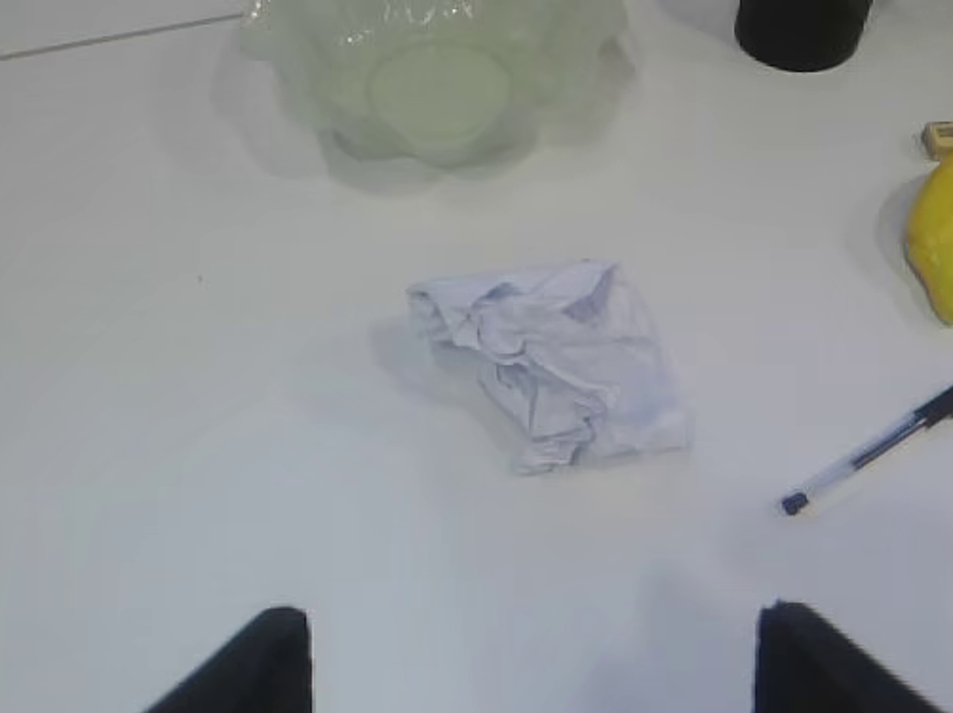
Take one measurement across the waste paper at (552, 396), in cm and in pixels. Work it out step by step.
True span: about 9.2 cm
Edges: (531, 270), (564, 466)
Apparent span = sqrt((564 - 531)^2 + (466 - 270)^2) = 199 px
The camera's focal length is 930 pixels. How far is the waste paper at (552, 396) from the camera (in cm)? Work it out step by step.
Depth = focal length * true span / apparent span = 930 * 9.2 / 199 = 43.0 cm
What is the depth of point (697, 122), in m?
0.57
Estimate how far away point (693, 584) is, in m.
0.41
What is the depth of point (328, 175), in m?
0.55
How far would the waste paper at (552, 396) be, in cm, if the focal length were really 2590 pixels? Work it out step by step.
Depth = focal length * true span / apparent span = 2590 * 9.2 / 199 = 119.7 cm
